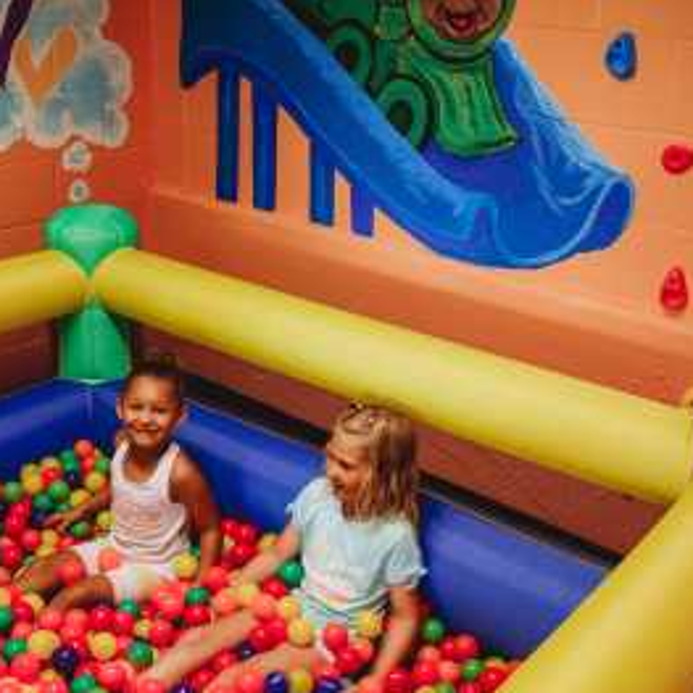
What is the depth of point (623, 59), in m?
2.385
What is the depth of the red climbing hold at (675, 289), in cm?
247.6
